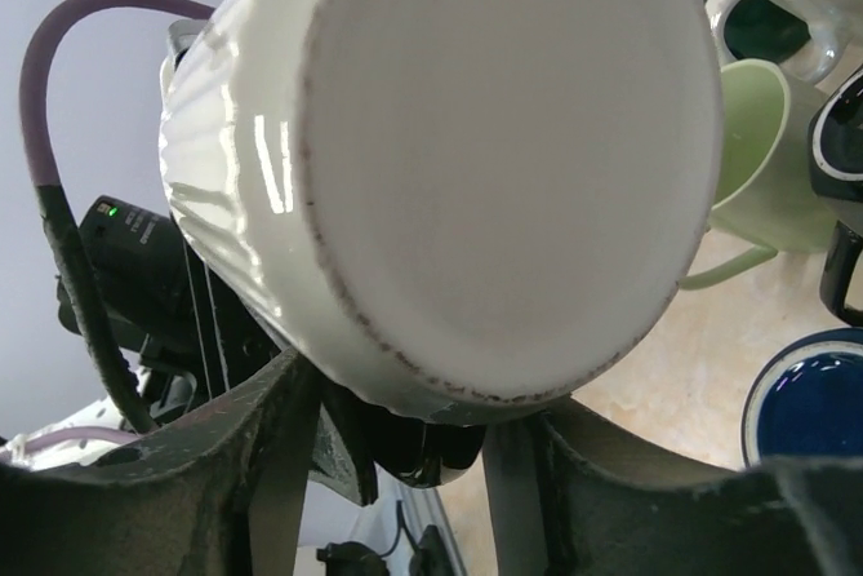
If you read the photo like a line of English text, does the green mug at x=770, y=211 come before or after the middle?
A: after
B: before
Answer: A
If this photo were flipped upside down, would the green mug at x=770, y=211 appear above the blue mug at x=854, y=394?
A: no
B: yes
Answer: A
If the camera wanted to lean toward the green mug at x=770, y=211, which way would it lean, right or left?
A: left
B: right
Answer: B
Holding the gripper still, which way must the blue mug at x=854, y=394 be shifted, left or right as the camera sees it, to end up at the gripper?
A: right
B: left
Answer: B
